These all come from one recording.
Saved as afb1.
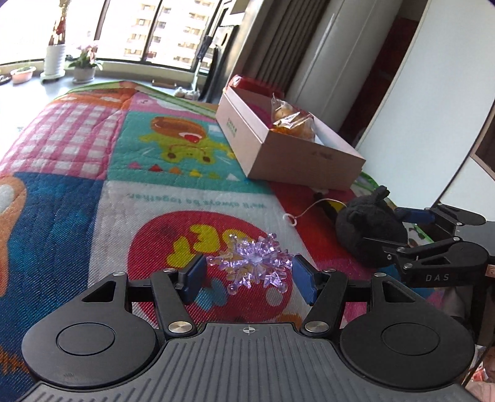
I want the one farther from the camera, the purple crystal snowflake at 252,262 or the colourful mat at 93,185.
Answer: the colourful mat
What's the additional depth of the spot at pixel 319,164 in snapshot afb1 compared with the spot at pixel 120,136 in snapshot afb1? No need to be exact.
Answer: about 0.06m
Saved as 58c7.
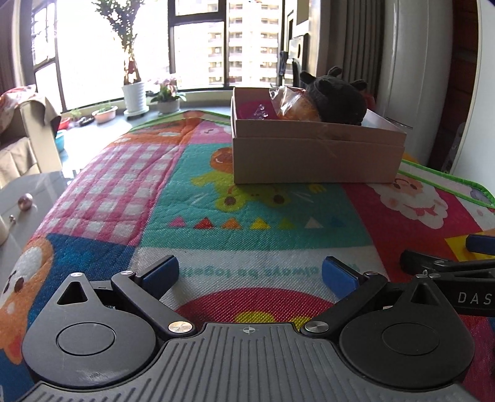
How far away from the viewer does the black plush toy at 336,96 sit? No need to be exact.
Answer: about 0.23m
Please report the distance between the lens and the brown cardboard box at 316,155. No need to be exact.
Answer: about 0.22m
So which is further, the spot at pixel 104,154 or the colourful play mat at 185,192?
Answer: the spot at pixel 104,154
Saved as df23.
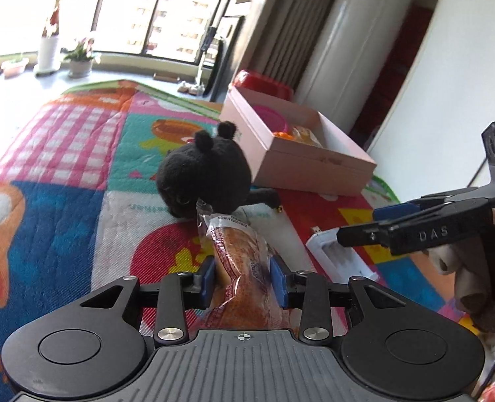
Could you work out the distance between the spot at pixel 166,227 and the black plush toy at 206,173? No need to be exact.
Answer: about 0.06m
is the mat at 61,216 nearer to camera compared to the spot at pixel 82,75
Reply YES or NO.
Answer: YES
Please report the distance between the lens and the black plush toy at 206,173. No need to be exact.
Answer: about 0.19m
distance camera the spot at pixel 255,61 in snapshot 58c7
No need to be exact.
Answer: about 2.47m
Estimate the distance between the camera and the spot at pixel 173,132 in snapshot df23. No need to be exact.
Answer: about 0.34m
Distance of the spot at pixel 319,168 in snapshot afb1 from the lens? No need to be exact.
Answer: about 0.32m
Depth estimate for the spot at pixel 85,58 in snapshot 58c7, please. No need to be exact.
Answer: about 2.14m
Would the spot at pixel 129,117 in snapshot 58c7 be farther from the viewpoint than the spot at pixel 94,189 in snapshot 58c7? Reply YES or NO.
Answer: YES
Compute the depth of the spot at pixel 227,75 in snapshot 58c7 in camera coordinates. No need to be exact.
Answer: about 2.56m
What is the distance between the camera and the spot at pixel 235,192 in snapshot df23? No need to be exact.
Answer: about 0.21m
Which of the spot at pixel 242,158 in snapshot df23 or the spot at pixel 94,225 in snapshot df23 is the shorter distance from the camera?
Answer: the spot at pixel 94,225 in snapshot df23
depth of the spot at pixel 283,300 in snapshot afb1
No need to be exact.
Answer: about 0.17m
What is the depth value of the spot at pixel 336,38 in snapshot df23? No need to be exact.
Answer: about 0.89m
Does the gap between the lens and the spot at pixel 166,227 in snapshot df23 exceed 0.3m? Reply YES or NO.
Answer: NO
